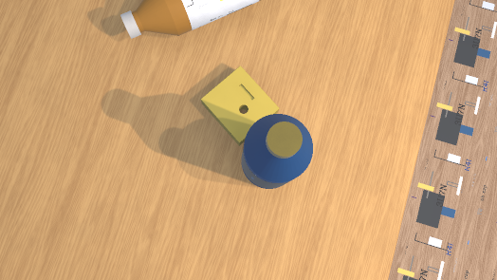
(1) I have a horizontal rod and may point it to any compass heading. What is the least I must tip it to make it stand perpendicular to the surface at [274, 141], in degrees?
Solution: 89
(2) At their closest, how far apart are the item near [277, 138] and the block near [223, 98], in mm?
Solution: 4
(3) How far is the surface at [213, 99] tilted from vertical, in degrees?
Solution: 90
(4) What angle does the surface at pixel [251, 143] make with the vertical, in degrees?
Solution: 31
